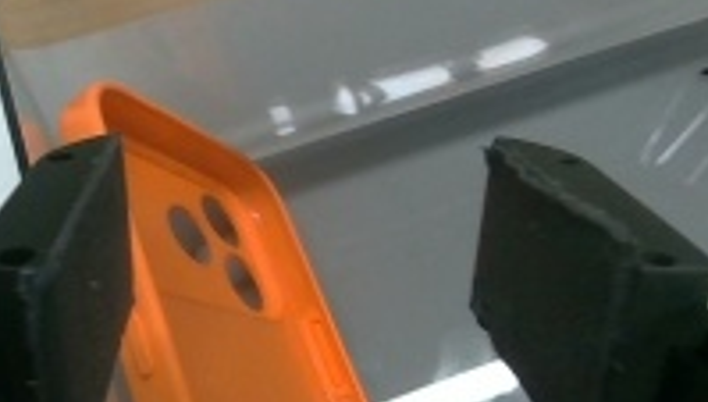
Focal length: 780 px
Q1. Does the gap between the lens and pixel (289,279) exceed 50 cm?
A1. no

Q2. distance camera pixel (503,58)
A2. 25 cm

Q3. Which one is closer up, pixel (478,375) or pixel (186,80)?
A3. pixel (478,375)

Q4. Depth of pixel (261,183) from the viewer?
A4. 21 cm

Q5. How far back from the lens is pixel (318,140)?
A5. 23 cm

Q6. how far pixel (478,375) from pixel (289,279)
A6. 5 cm

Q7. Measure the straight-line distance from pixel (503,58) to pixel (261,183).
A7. 9 cm

